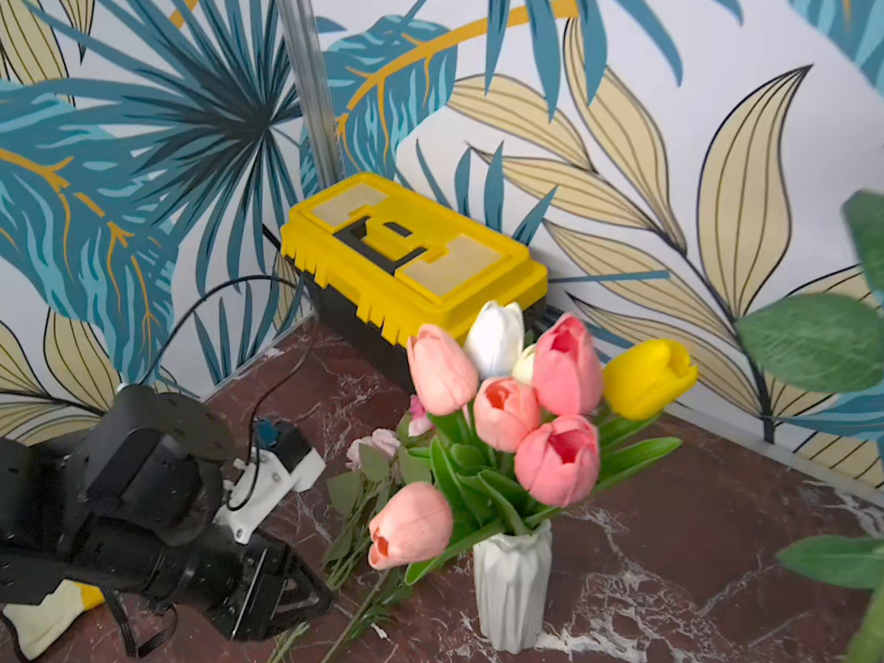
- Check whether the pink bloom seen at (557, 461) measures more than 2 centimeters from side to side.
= Yes
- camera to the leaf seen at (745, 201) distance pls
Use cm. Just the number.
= 49
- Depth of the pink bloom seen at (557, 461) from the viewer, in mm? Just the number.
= 230
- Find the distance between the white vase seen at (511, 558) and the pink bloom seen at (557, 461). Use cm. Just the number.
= 17
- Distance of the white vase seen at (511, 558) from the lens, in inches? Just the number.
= 15
